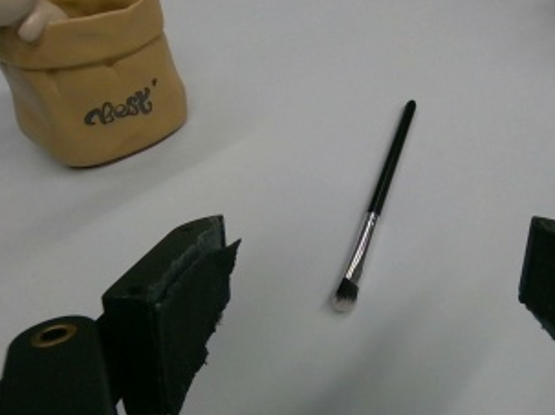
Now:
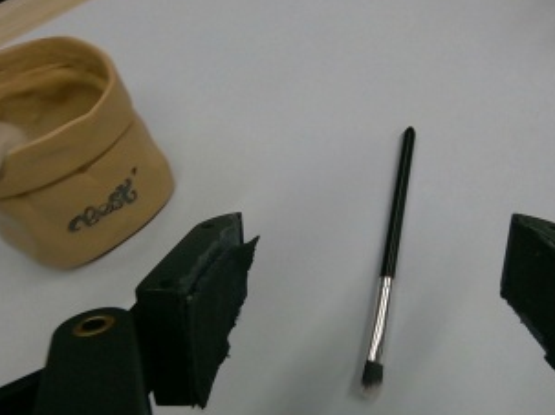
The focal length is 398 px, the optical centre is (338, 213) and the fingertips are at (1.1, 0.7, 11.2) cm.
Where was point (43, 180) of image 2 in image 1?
[72, 60]
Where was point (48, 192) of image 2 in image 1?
[74, 75]
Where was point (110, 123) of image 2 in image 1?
[142, 26]
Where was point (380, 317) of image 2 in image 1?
[361, 243]
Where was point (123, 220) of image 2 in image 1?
[136, 129]
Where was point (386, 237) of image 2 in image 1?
[375, 188]
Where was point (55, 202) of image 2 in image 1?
[79, 87]
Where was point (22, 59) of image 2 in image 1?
out of view
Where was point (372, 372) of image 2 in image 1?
[347, 289]
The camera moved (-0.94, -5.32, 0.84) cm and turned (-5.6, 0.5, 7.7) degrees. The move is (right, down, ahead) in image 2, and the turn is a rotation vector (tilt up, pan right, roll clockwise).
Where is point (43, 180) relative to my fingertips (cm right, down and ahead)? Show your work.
Same point in image 1: (72, 60)
Lens distortion: small
With the camera's turn undone = (72, 60) rotated by (5.6, -0.5, -7.7) degrees = (35, 52)
Shift in y = 52 − 180 = -128 px
Pixels from centre = 52 − 213 = -161 px
Depth = (focal length × move down − pixels from centre × move ahead) / shift = (398 × (-5.32) − (-161) × 0.84) / (-128) = (-2117.36 − (-135.24)) / (-128) = -1982.12 / (-128) = 15.5 cm
Right of the camera ≈ -11.7 cm
Down from the camera ≈ -1.3 cm
From the fingertips = (right, down, depth) − fingertips = (-11.7, -1.3, 15.5) − (1.1, 0.7, 11.2) = (-12.8, -2.0, 4.3) cm
Would closing now pinch that exact spot? no
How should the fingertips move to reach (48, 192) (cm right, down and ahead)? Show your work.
Same point in image 1: (74, 75)
Lens distortion: small
With the camera's turn undone = (74, 75) rotated by (5.6, -0.5, -7.7) degrees = (40, 68)
Shift in y = 68 − 192 = -124 px
Pixels from centre = 68 − 213 = -145 px
Depth = (focal length × move down − pixels from centre × move ahead) / shift = (398 × (-5.32) − (-145) × 0.84) / (-124) = (-2117.36 − (-121.8)) / (-124) = -1995.56 / (-124) = 16.1 cm
Right of the camera ≈ -11.9 cm
Down from the camera ≈ -0.8 cm
From the fingertips = (right, down, depth) − fingertips = (-11.9, -0.8, 16.1) − (1.1, 0.7, 11.2) = (-13.0, -1.5, 4.9) cm
Would closing now pinch that exact spot? no
